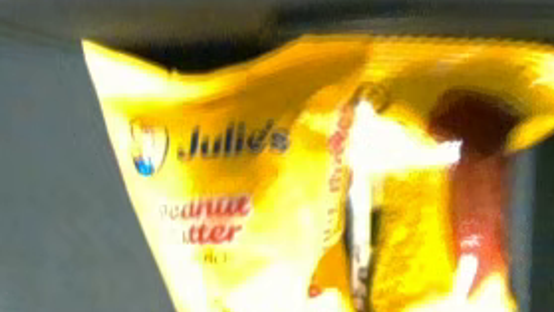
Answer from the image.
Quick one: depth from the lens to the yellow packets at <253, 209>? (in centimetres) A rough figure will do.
13
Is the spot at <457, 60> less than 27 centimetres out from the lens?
yes
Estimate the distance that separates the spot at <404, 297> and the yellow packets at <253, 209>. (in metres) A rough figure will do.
0.04
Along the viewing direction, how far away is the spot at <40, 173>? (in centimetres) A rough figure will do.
17
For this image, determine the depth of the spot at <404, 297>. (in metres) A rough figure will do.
0.15
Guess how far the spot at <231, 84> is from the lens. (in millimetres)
136
